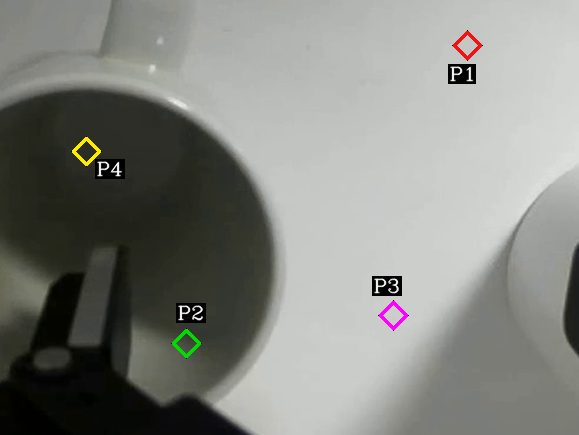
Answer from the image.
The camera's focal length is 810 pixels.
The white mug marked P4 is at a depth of 225mm.
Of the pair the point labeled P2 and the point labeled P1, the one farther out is the point labeled P1.
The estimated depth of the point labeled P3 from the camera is 269mm.
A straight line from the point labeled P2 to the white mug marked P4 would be 78mm long.
